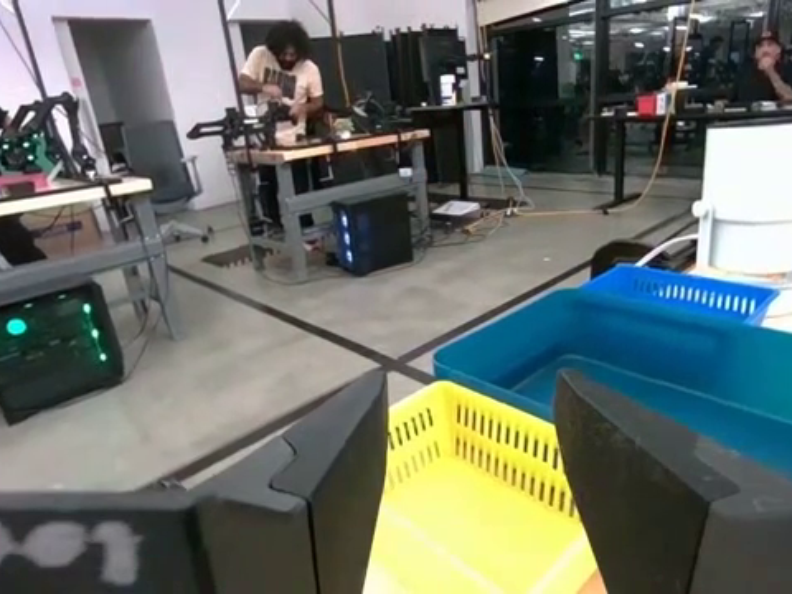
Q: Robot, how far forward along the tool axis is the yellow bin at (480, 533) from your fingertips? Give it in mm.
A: Roughly 140 millimetres
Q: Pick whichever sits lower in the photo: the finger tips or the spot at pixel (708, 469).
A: The spot at pixel (708, 469)
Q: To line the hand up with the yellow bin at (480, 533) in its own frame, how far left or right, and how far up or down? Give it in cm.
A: 1.9 centimetres to the right, 16.7 centimetres down
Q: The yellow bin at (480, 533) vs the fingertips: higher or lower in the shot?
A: Lower
